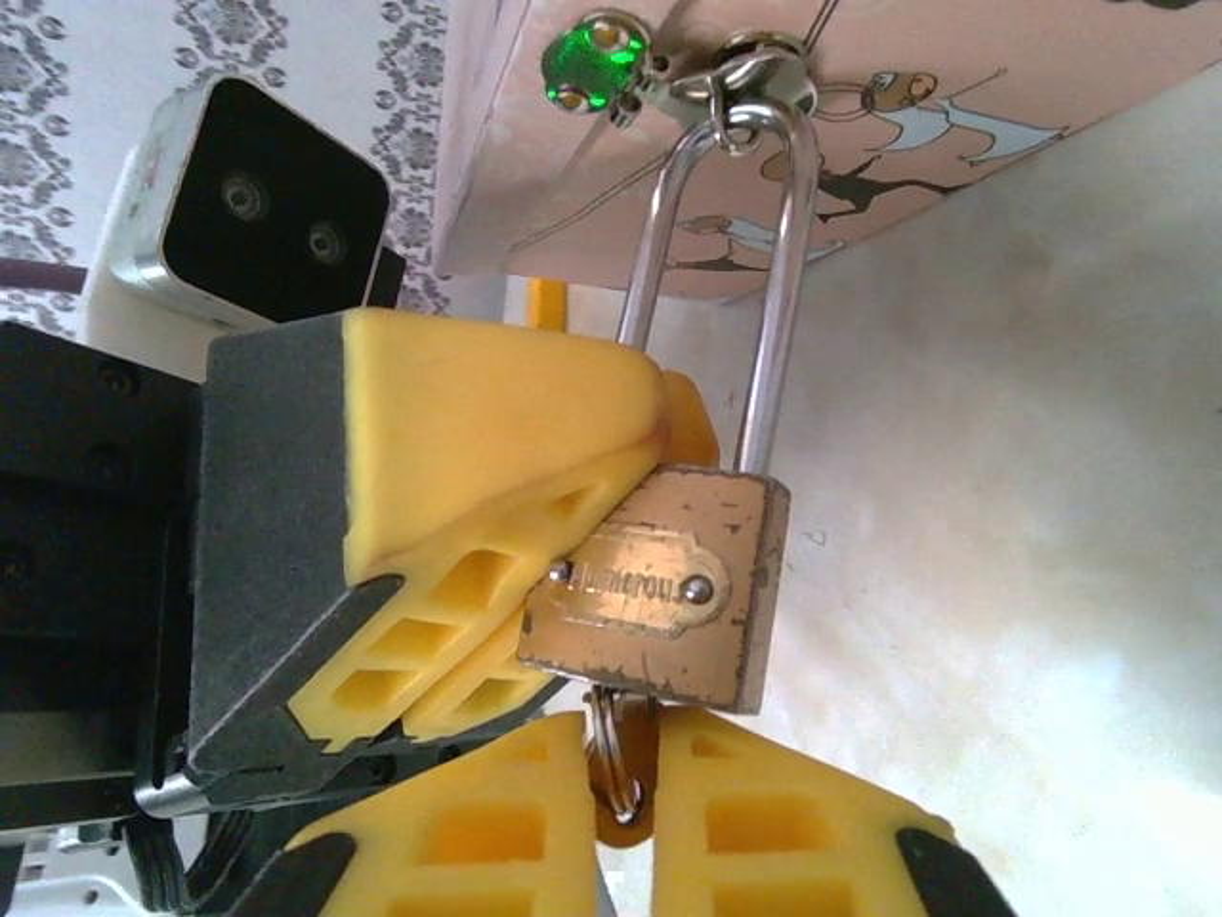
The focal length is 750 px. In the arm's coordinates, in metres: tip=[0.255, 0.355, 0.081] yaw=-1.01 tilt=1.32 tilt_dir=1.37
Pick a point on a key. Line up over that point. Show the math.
Key: at (615, 784)
Spot straight below the gripper: (1035, 734)
Offset right in the picture: about 0.010 m, after correcting for the viewing angle (in raw pixels, the point is left of the landing spot)
Offset up in the picture: about -0.003 m
Picture right, in the arm's axes = (cos(yaw), sin(yaw)) = (cos(-1.01), sin(-1.01)) = (0.532, -0.847)
Picture up, in the arm's axes = (-sin(yaw), cos(yaw)) = (0.847, 0.532)
Move = offset right * picture right + offset up * picture up = 0.010 * (0.532, -0.847) + (-0.003) * (0.847, 0.532) = (0.003, -0.010) m
Goal = tip + move = (0.255, 0.355) + (0.003, -0.010) = (0.258, 0.345) m
Length of the move = sqrt(0.003^2 + (-0.010)^2) = 0.010 m
Lined up to begin with (within 0.02 m)? 0.010 < 0.02, so yes
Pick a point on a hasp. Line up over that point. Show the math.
Hasp: at (736, 77)
Spot straight below the gripper: (1035, 734)
Offset right in the picture: about 0.024 m, after correcting for the viewing angle (in raw pixels, the point is left of the landing spot)
Offset up in the picture: about 0.084 m
Picture right, in the arm's axes = (cos(yaw), sin(yaw)) = (cos(-1.01), sin(-1.01)) = (0.532, -0.847)
Picture up, in the arm's axes = (-sin(yaw), cos(yaw)) = (0.847, 0.532)
Move = offset right * picture right + offset up * picture up = 0.024 * (0.532, -0.847) + 0.084 * (0.847, 0.532) = (0.084, 0.024) m
Goal = tip + move = (0.255, 0.355) + (0.084, 0.024) = (0.339, 0.379) m
Length of the move = sqrt(0.084^2 + 0.024^2) = 0.087 m
Lined up to begin with (within 0.02 m)? 0.087 >= 0.02, so no
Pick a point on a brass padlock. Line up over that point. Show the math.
Brass padlock: at (659, 583)
Spot straight below the gripper: (1035, 734)
Offset right in the picture: about 0.018 m, after correcting for the viewing angle (in raw pixels, the point is left of the landing spot)
Offset up in the picture: about 0.018 m
Picture right, in the arm's axes = (cos(yaw), sin(yaw)) = (cos(-1.01), sin(-1.01)) = (0.532, -0.847)
Picture up, in the arm's axes = (-sin(yaw), cos(yaw)) = (0.847, 0.532)
Move = offset right * picture right + offset up * picture up = 0.018 * (0.532, -0.847) + 0.018 * (0.847, 0.532) = (0.025, -0.006) m
Goal = tip + move = (0.255, 0.355) + (0.025, -0.006) = (0.280, 0.349) m
Length of the move = sqrt(0.025^2 + (-0.006)^2) = 0.026 m
Lined up to begin with (within 0.02 m)? 0.026 >= 0.02, so no
